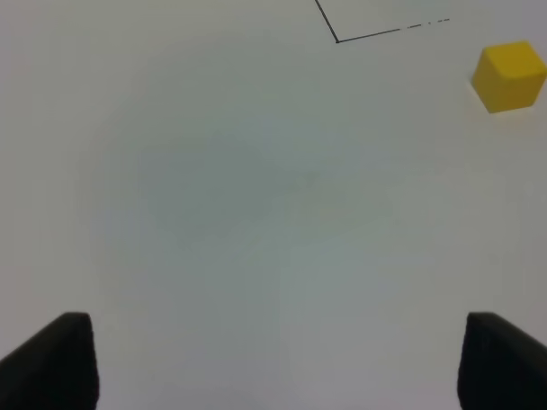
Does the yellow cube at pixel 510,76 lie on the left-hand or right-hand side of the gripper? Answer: Should be right.
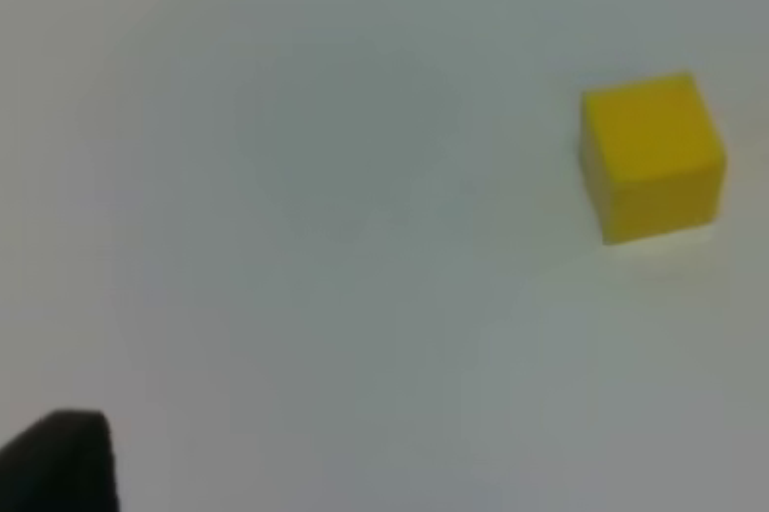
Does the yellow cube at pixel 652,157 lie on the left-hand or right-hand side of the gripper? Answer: Should be right.
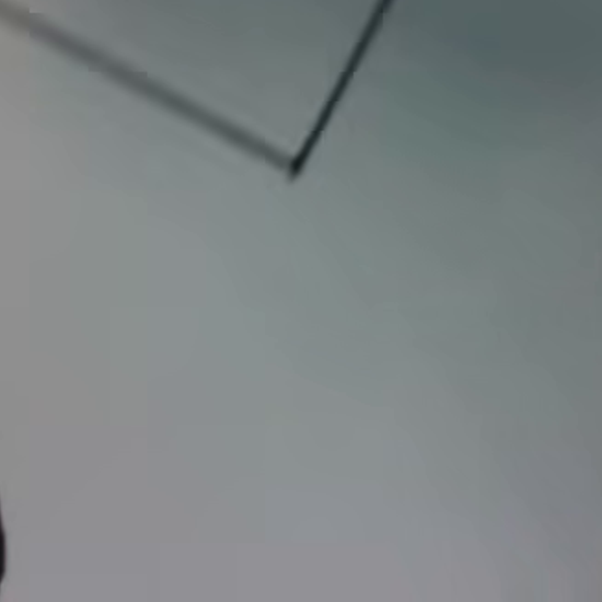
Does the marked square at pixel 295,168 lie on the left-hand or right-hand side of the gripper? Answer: Should be left.
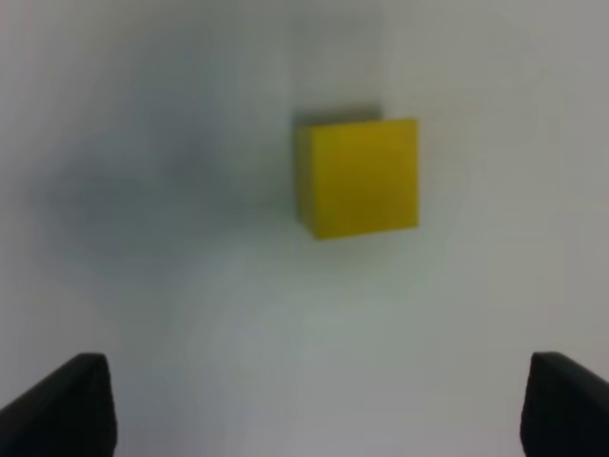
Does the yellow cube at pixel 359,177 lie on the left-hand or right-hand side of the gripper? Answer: Should be right.
